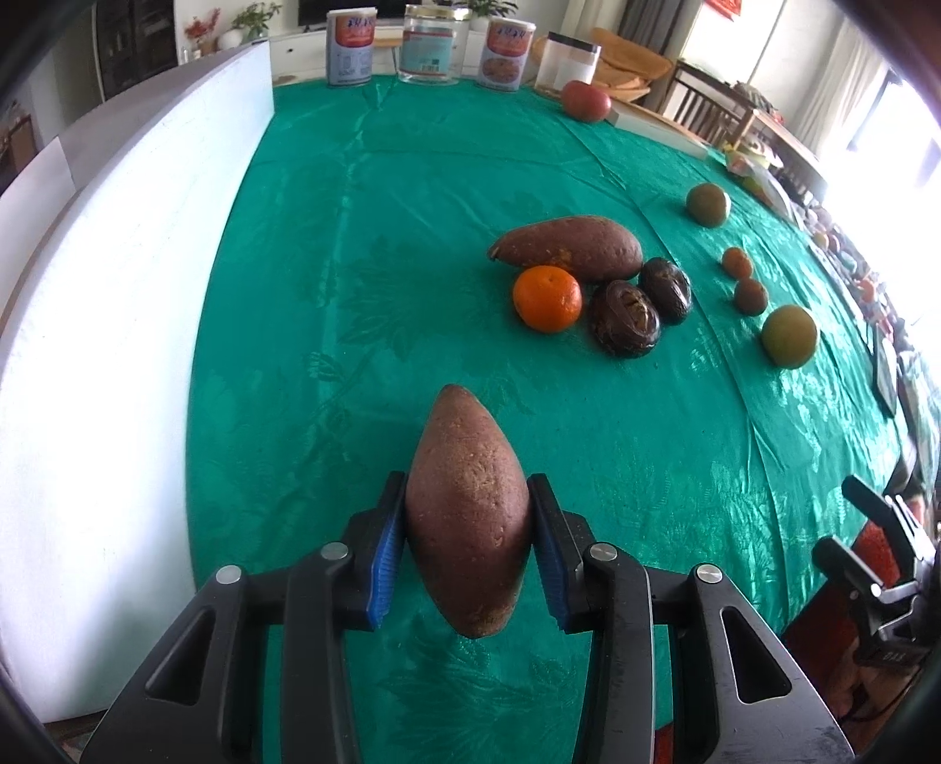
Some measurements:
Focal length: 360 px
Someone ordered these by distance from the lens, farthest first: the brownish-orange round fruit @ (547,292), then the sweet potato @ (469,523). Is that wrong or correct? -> Correct
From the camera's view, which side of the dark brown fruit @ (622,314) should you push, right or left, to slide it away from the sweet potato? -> Left
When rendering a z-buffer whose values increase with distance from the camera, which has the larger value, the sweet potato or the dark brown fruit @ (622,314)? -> The dark brown fruit
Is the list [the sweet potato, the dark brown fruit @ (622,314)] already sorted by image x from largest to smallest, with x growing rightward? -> No
